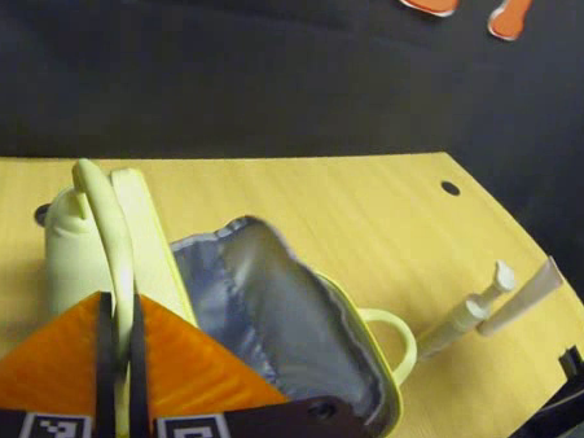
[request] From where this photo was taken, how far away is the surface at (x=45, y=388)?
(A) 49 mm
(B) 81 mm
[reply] (B)
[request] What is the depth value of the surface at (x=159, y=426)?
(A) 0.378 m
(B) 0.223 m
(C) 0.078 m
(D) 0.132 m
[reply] (C)
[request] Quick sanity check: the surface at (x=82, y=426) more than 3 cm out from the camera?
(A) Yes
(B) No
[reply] (A)
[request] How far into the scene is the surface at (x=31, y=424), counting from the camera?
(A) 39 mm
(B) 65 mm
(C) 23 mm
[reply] (B)
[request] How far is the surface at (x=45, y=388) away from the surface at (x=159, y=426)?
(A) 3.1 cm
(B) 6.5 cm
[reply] (A)
